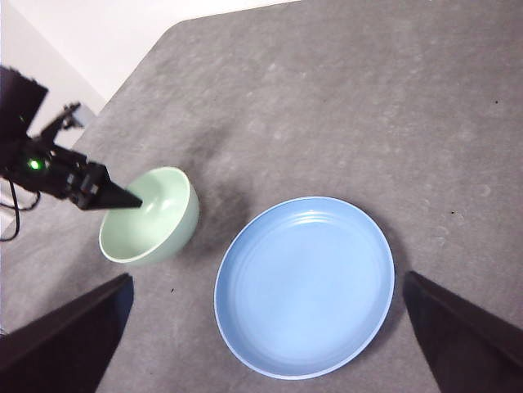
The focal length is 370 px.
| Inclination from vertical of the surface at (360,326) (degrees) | 64° |
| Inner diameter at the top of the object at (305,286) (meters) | 0.190 m |
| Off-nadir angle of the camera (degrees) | 44° |
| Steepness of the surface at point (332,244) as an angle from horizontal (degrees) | 5° |
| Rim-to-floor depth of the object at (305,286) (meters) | 0.021 m |
